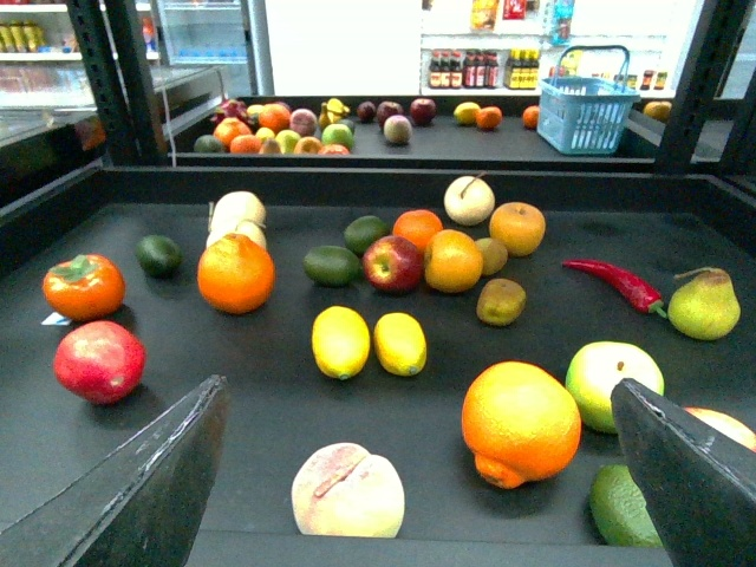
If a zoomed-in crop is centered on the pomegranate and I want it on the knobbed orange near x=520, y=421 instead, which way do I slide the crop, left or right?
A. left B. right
B. right
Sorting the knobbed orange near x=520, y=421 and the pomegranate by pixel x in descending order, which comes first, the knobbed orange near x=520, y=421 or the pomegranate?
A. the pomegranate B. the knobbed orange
B. the knobbed orange
